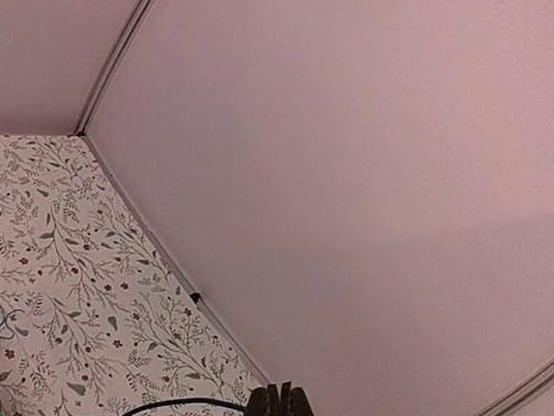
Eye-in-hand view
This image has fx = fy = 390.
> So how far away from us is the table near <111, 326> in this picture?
around 653 millimetres
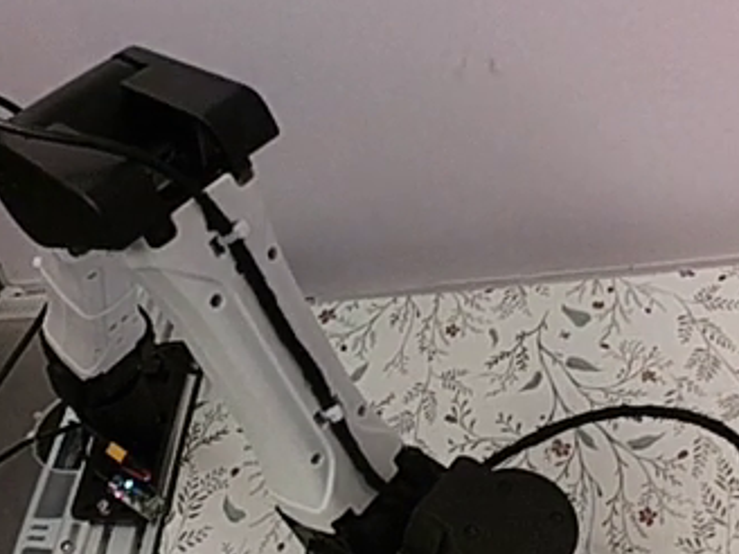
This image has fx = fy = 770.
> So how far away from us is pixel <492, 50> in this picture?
around 640 millimetres
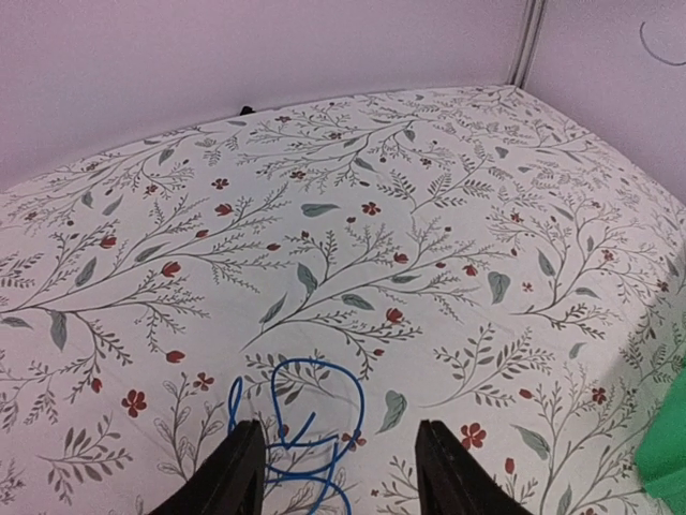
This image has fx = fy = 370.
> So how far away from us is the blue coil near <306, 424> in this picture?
around 184 millimetres
